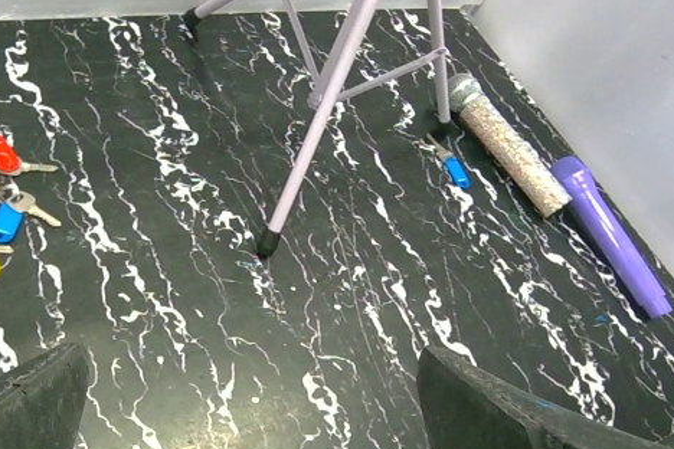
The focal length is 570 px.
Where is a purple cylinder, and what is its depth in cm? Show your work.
Position in the image: (572, 173)
Opposite edges: (561, 158), (659, 315)
Size in pixels = √((659 − 561)² + (315 − 158)²) = 185 px
Actual size ≈ 23.1 cm
Depth = focal length × actual size ÷ size in pixels = 570 × 23.1 ÷ 185 = 71.2 cm
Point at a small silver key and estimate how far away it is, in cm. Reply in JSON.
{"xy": [25, 202], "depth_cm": 52.8}
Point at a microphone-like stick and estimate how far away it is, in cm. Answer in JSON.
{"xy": [473, 105], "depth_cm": 75.5}
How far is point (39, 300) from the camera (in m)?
0.488
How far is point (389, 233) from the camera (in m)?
0.643
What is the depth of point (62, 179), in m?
0.555
